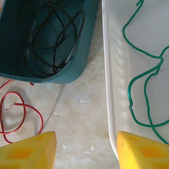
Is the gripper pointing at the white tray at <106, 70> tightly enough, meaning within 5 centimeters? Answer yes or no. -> Yes
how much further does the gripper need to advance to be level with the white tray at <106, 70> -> 0.072 meters
